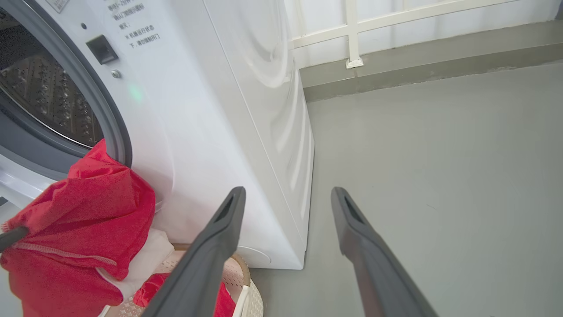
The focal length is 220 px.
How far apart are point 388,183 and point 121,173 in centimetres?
59.8

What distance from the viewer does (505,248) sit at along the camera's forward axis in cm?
40.5

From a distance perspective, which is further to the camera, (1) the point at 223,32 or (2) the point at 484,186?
(2) the point at 484,186

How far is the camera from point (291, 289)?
468 mm

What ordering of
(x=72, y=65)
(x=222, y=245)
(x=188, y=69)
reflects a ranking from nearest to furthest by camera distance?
(x=222, y=245), (x=188, y=69), (x=72, y=65)

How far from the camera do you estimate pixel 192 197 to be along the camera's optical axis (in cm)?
31.5

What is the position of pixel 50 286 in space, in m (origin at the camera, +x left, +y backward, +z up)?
(0.262, -0.230, -0.124)

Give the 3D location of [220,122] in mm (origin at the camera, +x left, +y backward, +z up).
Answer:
(61, -215, 55)

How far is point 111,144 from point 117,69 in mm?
120

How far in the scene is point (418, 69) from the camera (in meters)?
0.890

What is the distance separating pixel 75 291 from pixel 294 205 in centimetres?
34.6

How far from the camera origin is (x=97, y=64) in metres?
0.210

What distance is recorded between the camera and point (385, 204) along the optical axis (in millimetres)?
552

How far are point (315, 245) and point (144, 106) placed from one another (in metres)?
0.446

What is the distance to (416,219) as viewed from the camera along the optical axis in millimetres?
500

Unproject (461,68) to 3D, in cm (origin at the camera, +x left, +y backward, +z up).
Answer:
(-73.9, -85.1, 44.6)

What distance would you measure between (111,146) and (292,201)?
0.999 ft

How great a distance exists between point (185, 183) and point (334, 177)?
1.551 ft

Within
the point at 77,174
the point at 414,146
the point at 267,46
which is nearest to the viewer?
the point at 77,174

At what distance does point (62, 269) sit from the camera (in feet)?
0.786

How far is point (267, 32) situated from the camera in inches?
14.18

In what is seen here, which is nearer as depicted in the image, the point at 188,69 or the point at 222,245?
the point at 222,245
